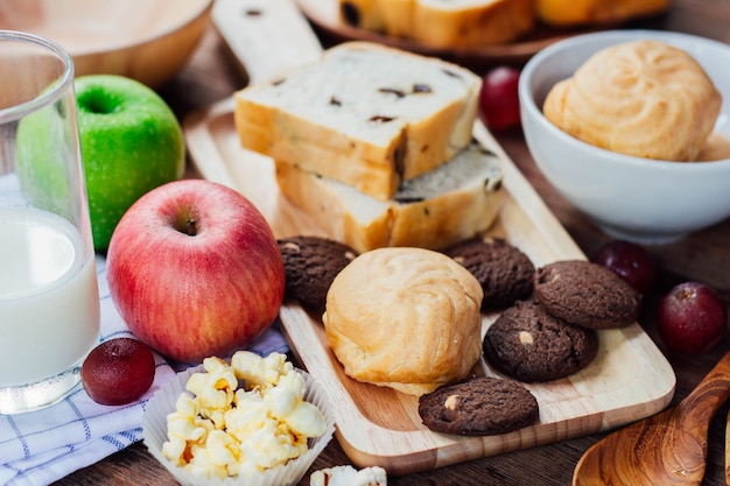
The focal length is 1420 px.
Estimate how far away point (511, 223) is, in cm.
71.8
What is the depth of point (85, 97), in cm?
68.2
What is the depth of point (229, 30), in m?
0.835
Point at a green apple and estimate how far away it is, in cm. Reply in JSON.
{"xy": [124, 147], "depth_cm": 66.8}
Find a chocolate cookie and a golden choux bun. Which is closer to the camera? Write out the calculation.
Chocolate cookie: pixel (478, 407), depth ~ 57.8 cm
Golden choux bun: pixel (637, 103), depth ~ 65.8 cm
Depths: 57.8 < 65.8
Closer to the camera: chocolate cookie
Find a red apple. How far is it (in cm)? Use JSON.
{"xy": [195, 270], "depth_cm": 60.3}
